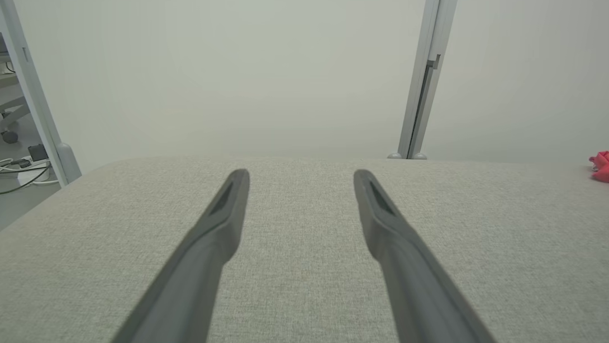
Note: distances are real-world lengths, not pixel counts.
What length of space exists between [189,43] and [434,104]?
63.7 cm

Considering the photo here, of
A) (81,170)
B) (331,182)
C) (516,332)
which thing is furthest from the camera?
(81,170)

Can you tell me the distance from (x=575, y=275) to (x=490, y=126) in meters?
0.587

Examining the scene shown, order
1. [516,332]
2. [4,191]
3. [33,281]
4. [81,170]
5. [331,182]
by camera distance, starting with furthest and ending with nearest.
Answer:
[4,191] → [81,170] → [331,182] → [33,281] → [516,332]

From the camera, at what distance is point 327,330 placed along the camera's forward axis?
0.677 feet

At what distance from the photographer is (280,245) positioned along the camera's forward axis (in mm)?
276

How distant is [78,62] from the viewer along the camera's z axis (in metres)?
0.692

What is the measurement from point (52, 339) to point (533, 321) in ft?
1.190

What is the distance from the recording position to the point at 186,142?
0.794m

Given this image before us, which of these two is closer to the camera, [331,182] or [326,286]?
[326,286]

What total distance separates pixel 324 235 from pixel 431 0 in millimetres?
595

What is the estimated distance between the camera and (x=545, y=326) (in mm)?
202

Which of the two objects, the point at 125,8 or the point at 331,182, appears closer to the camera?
the point at 331,182

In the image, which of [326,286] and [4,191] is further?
[4,191]

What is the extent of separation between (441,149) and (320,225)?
0.606 meters

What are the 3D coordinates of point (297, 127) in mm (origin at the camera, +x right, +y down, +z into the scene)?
(-19, -120, 751)

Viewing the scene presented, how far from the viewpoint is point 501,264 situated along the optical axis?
250 mm

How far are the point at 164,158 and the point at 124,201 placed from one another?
0.143 metres

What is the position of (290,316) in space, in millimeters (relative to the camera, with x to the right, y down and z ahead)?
(-11, 112, 215)

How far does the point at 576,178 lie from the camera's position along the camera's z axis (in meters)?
0.401

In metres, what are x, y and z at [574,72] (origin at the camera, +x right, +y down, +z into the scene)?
(0.675, -0.247, 0.634)

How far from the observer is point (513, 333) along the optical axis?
199mm

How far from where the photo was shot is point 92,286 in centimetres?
23.8
